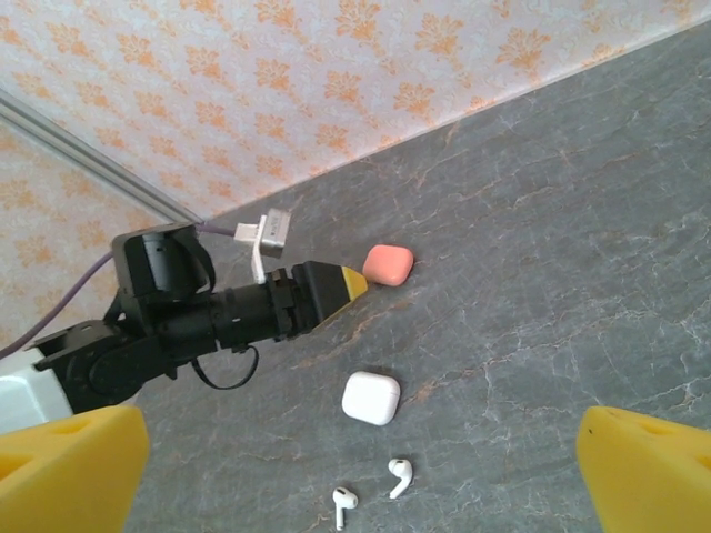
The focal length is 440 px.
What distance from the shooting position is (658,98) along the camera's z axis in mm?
392

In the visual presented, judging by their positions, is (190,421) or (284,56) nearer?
(284,56)

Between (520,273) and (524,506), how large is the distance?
0.19 meters

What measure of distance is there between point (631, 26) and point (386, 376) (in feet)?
1.43

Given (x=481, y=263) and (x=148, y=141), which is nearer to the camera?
(x=481, y=263)

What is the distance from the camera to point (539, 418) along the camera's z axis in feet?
1.07

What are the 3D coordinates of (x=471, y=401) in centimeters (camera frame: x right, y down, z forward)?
(9.4, 11.6, 36.3)

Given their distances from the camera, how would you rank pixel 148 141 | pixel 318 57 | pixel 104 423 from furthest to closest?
pixel 148 141, pixel 318 57, pixel 104 423

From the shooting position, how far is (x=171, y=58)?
58.2 centimetres

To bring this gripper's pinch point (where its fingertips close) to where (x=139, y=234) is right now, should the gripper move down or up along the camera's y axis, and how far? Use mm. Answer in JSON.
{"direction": "up", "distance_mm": 58}

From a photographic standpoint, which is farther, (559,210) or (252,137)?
(252,137)

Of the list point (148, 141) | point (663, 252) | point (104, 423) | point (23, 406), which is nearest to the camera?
point (104, 423)

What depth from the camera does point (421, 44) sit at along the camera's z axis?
50.1cm

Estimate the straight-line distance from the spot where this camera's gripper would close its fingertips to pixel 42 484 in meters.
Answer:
0.06

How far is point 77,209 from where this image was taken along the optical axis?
0.77 metres

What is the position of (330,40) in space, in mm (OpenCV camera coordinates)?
(-35, -267, 518)

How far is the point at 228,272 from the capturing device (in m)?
0.72

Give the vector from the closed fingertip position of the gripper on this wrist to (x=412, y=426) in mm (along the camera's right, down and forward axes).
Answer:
(47, 111, 293)

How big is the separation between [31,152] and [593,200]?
85.3 cm

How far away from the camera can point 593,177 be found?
394 millimetres

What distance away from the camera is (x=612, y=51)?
1.530 ft

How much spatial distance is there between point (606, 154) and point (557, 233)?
0.09 meters

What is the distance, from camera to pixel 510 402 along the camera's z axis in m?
0.34

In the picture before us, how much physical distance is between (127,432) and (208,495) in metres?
0.49

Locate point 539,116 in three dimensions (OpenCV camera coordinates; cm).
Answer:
(19.5, -16.0, 46.9)

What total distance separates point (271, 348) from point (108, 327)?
0.742ft

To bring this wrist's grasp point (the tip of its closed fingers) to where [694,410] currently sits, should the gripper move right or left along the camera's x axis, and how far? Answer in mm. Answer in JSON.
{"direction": "right", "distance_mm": 211}
